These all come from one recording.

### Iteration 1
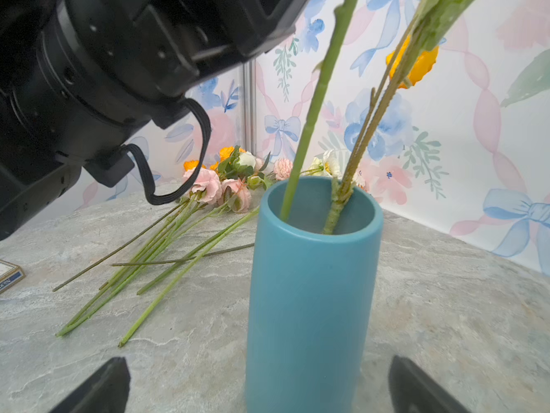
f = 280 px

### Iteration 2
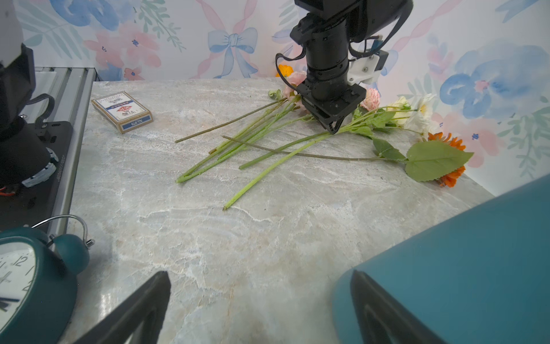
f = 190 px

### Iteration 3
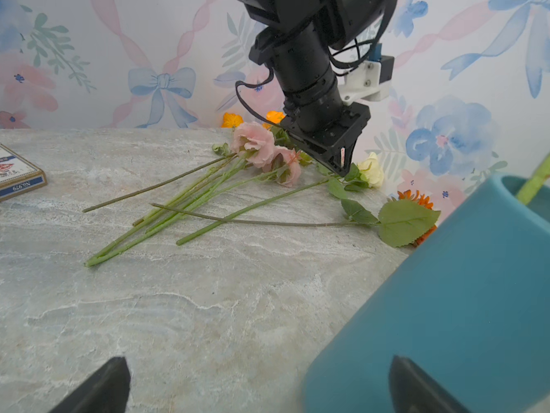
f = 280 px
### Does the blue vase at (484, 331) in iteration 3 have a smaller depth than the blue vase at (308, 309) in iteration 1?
Yes.

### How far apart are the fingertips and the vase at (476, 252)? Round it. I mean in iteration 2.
About 11 centimeters.

